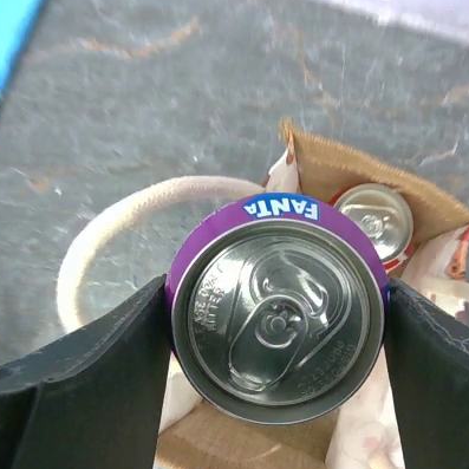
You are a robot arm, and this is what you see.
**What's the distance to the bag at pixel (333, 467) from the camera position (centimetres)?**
Its depth is about 29.3 cm.

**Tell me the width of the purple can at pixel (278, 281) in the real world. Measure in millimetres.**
56 mm or so.

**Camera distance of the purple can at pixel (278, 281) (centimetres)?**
It's 11.9 cm away.

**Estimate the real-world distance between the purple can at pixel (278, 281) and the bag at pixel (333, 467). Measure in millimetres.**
About 223 mm, straight-line.

